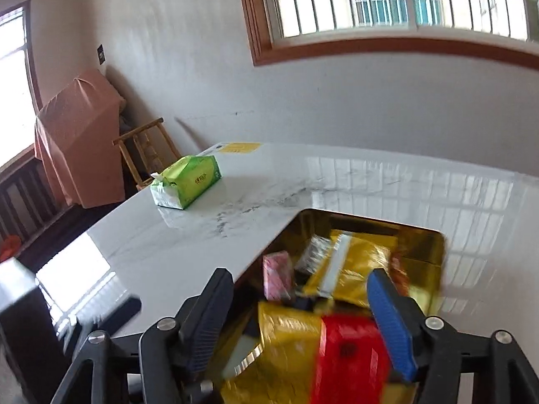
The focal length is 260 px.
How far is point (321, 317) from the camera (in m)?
0.191
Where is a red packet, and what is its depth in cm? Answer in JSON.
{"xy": [352, 358], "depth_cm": 15.7}
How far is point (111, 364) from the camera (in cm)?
5.3
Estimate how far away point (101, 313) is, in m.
0.260
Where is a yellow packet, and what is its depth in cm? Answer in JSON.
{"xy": [341, 277], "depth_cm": 22.4}
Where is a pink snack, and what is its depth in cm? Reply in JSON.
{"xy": [278, 273], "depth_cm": 22.4}
